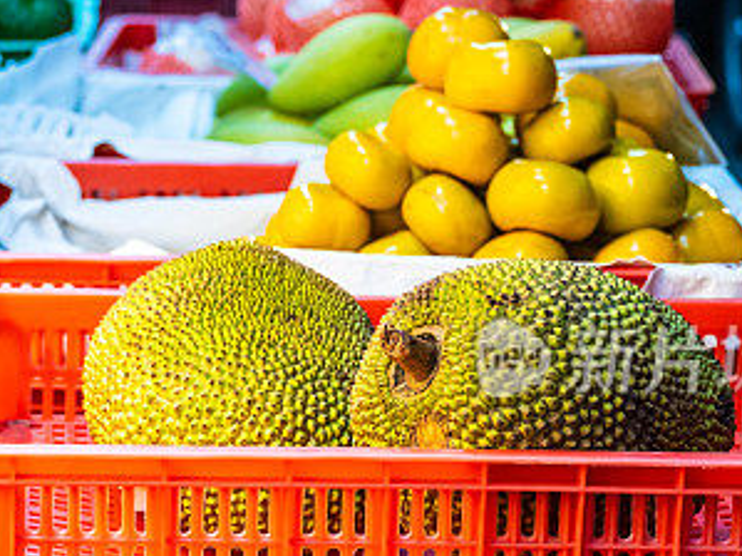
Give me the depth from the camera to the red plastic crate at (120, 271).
Estimated at 2.00 meters.
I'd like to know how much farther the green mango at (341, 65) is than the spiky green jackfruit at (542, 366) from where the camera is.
Roughly 0.81 meters farther from the camera.
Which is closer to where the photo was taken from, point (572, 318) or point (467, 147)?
I'd say point (572, 318).
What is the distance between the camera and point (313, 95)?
It's 2.49 meters away.
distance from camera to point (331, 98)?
Somewhere near 2.49 meters.
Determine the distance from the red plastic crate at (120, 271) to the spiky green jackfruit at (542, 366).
About 0.41 meters, straight-line.
